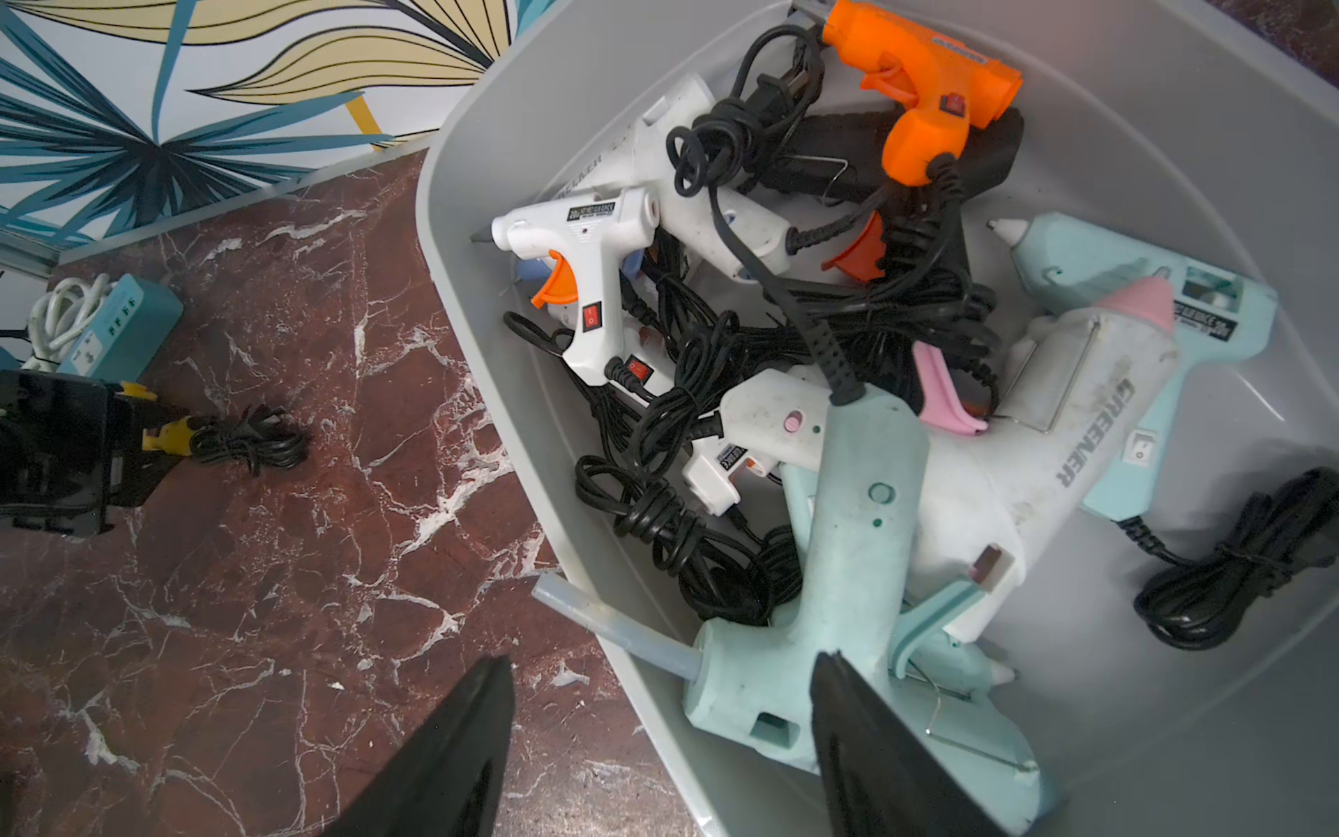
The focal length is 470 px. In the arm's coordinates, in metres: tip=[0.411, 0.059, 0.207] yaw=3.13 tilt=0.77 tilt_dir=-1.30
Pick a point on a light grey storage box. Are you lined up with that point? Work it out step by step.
Light grey storage box: at (1160, 109)
Where the gripper would land if lowered straight down: (731, 609)
Gap right in the picture ≈ 0.197 m
Gap up in the picture ≈ 0.202 m
Picture right, in the arm's axes = (cos(yaw), sin(yaw)) = (cos(3.13), sin(3.13)) = (-1.000, 0.012)
Picture up, in the arm's axes = (-sin(yaw), cos(yaw)) = (-0.012, -1.000)
Move = gap right * picture right + gap up * picture up = 0.197 * (-1.000, 0.012) + 0.202 * (-0.012, -1.000) = (-0.199, -0.200) m
Target = tip + move = (0.411, 0.059) + (-0.199, -0.200) = (0.212, -0.141) m
Length of the move = sqrt((-0.199)^2 + (-0.200)^2) = 0.282 m
Lined up (within 0.02 m)? 0.282 >= 0.02, so no
